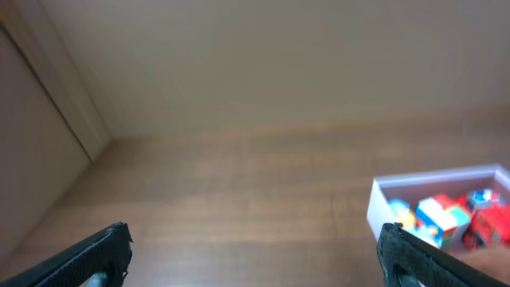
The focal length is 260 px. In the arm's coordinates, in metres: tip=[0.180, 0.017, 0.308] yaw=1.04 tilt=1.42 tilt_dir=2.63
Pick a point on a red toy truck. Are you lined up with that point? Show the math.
Red toy truck: pixel (488, 232)
Where the gripper would land if lowered straight down: below the image
Gap right in the image ≈ 0.291 m
Gap up in the image ≈ 0.164 m
Image right, in the arm's axes = (cos(yaw), sin(yaw)) = (cos(1.04), sin(1.04)) = (0.506, 0.862)
Image up, in the arm's axes = (-sin(yaw), cos(yaw)) = (-0.862, 0.506)
Move = gap right × image right + gap up × image up = 0.291 × (0.506, 0.862) + 0.164 × (-0.862, 0.506) = (0.006, 0.334) m
Goal = tip + move = (0.180, 0.017) + (0.006, 0.334) = (0.186, 0.351) m
Length of the move = √(0.006² + 0.334²) = 0.334 m
Lined up (within 0.02 m)? 0.334 ≥ 0.02, so no
